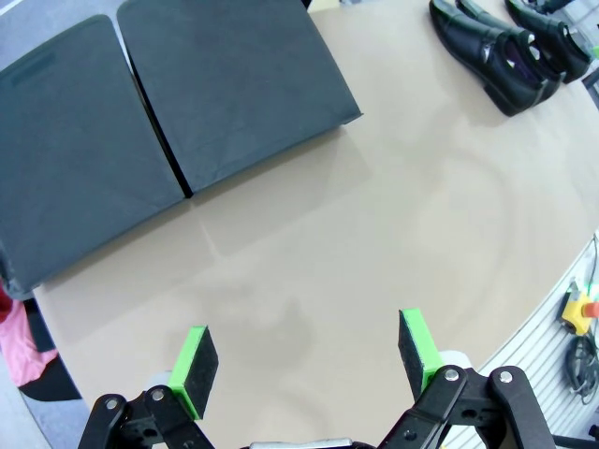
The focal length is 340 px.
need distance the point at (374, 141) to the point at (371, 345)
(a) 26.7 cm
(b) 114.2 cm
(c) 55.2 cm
a

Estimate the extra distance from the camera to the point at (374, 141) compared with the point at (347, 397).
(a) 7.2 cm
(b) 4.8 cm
a

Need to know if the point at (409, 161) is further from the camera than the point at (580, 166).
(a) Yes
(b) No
b

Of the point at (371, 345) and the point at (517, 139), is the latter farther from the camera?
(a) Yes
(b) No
a

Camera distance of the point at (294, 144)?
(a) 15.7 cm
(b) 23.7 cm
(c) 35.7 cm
c

